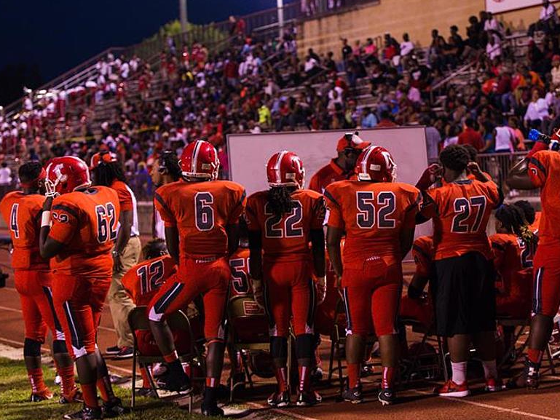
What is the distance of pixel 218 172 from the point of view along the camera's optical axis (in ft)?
25.4

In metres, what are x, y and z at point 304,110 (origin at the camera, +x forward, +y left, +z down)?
(25.77, -0.66, -2.64)

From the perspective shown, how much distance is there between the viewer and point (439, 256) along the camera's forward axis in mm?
7529

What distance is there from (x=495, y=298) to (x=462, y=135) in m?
10.2

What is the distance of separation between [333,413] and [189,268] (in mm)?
1515

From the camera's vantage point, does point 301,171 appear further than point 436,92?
No

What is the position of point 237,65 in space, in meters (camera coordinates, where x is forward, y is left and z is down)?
(33.67, 1.48, -4.98)

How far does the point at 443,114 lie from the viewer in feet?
67.6

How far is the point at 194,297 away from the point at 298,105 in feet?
61.4

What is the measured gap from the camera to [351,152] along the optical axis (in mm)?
9094

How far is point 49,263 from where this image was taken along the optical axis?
799 cm

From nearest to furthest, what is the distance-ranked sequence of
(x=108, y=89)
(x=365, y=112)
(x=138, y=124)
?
1. (x=365, y=112)
2. (x=138, y=124)
3. (x=108, y=89)

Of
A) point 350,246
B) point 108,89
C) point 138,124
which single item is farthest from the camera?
point 108,89

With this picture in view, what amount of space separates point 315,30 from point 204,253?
26.8 meters

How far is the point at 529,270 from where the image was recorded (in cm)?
807

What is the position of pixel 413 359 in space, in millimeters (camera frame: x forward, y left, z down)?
(8091, -1117, 1250)

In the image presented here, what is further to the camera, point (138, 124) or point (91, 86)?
point (91, 86)

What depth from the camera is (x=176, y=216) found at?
7.35 m

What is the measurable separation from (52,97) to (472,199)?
40.4 meters

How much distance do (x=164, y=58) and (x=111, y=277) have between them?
111 ft

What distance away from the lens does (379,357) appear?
9292 millimetres

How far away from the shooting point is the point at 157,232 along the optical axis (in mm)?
10766

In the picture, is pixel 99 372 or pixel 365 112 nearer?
pixel 99 372
